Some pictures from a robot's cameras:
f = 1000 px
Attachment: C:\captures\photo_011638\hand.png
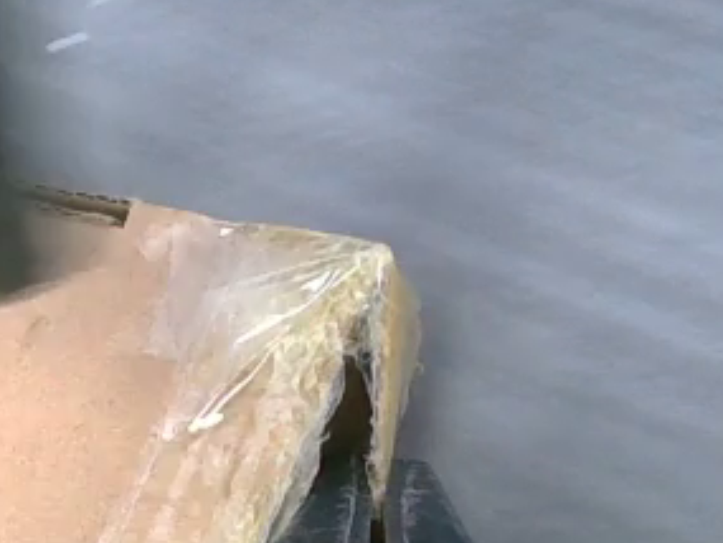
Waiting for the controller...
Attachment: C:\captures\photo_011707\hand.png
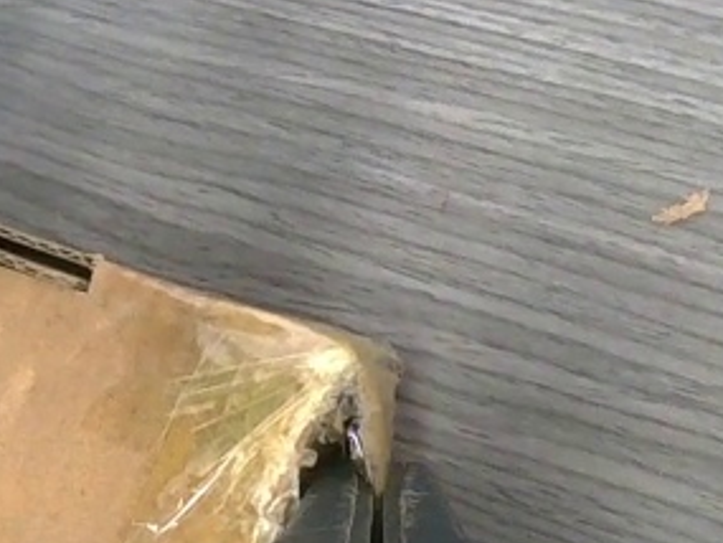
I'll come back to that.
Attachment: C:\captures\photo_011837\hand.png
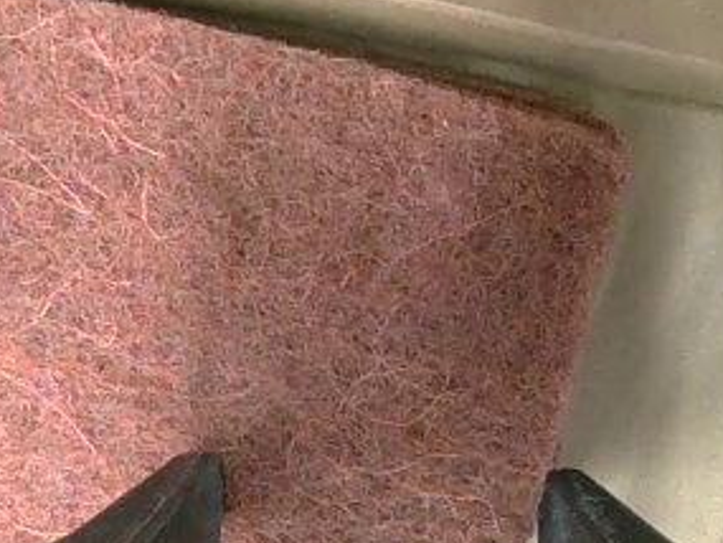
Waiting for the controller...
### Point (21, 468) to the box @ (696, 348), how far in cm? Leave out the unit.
10.5

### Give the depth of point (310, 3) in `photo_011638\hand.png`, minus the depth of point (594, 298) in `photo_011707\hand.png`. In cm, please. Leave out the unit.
6.0

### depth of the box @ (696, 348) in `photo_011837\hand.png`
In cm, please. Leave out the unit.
14.4

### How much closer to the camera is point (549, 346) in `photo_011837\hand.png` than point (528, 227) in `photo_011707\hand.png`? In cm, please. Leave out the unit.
3.1

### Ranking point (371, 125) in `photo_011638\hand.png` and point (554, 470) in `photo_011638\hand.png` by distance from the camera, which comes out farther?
point (371, 125) in `photo_011638\hand.png`

